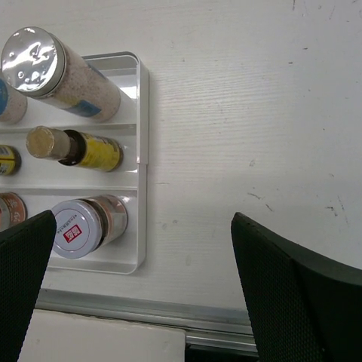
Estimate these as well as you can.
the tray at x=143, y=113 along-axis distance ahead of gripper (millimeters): 217
